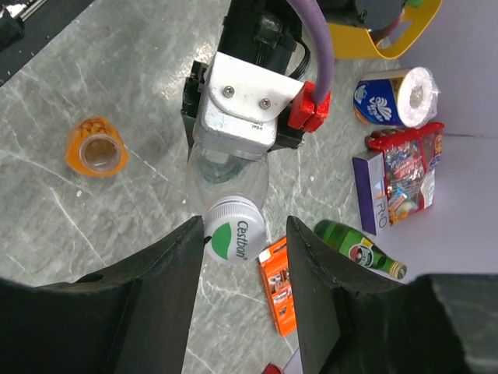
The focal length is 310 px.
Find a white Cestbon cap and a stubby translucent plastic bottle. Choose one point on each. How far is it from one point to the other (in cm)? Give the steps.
White Cestbon cap: at (234, 222), depth ≈ 14.9 cm
Stubby translucent plastic bottle: at (227, 185), depth ≈ 18.7 cm
Gap in the image plane ≈ 1.9 cm
Depth gap = 18.7 − 14.9 = 3.8 cm
Total distance = √(gap in the image plane² + depth gap²) = √(1.9² + 3.8²) = 4.2 cm
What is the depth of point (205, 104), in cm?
15.5
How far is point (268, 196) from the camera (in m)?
0.554
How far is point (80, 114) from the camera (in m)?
0.375
